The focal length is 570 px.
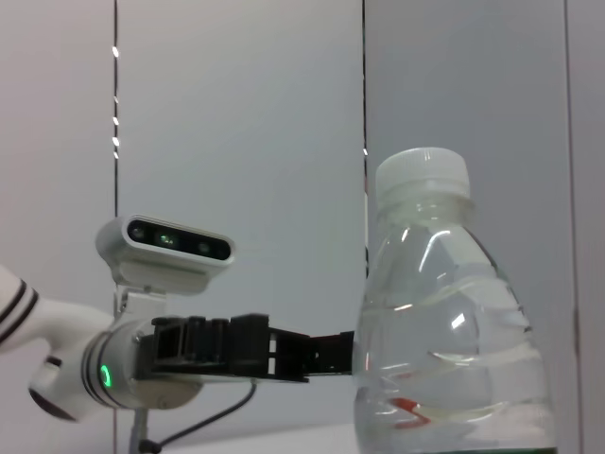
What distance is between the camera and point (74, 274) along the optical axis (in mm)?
821

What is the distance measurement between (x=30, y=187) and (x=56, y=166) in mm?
44

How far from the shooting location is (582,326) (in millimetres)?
611

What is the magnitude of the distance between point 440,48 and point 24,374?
733mm

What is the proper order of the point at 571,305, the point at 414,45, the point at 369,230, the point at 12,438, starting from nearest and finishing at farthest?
1. the point at 571,305
2. the point at 12,438
3. the point at 414,45
4. the point at 369,230

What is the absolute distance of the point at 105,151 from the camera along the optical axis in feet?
2.771

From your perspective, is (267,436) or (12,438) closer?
(12,438)

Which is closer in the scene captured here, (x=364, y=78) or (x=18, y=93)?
(x=18, y=93)

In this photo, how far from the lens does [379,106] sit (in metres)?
0.960

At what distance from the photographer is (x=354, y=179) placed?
98.7 centimetres

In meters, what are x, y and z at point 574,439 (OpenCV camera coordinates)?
(0.283, 0.225, 0.617)

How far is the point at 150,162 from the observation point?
86.8 centimetres

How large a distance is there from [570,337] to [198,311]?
522mm

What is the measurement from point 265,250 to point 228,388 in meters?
0.223

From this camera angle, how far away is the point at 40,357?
2.605ft

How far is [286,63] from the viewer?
953mm

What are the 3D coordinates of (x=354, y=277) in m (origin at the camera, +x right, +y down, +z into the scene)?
(0.077, 0.084, 0.979)

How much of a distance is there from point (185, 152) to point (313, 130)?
218 mm

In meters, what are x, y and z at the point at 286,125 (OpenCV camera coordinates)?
(-0.036, -0.171, 0.948)

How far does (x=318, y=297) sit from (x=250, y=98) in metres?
0.344

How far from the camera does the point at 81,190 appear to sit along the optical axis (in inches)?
32.67

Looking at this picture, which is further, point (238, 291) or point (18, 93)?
point (238, 291)

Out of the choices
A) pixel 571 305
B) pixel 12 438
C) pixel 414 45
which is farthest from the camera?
pixel 414 45
